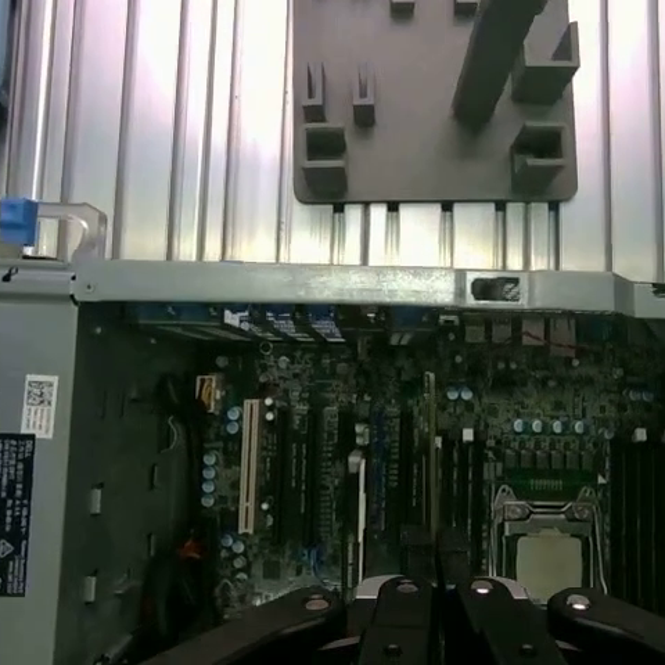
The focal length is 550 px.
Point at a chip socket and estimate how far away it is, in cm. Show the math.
Position in the image: (545, 549)
Opposite edges: (492, 543), (605, 545)
Apparent size = sqrt((605 - 492)^2 + (545 - 543)^2) = 113 px
Physical size ≈ 7.6 cm
Distance from the camera = focal length * physical size / apparent size = 550 * 7.6 / 113 = 37.0 cm
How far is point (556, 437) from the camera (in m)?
0.372
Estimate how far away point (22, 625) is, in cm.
21.5
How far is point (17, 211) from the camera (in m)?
0.231
